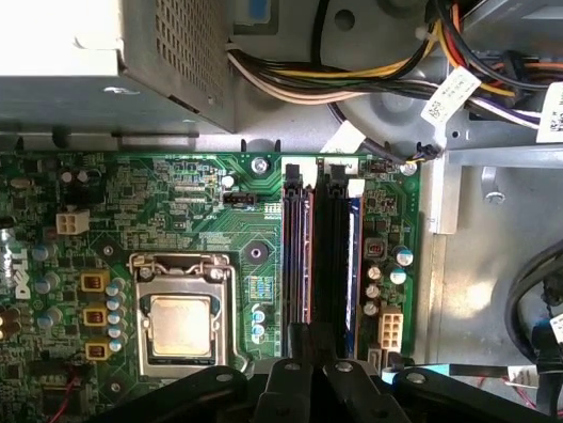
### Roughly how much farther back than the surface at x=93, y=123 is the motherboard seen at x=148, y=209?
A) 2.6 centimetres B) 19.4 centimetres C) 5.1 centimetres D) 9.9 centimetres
C) 5.1 centimetres

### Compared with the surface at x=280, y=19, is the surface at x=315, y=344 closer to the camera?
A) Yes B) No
A) Yes

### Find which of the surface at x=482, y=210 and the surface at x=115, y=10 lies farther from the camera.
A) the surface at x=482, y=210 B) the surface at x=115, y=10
A) the surface at x=482, y=210

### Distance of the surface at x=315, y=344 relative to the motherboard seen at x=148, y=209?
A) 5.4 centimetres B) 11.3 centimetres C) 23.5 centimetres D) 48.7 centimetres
B) 11.3 centimetres

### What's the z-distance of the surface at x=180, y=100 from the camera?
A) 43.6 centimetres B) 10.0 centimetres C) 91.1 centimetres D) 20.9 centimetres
B) 10.0 centimetres

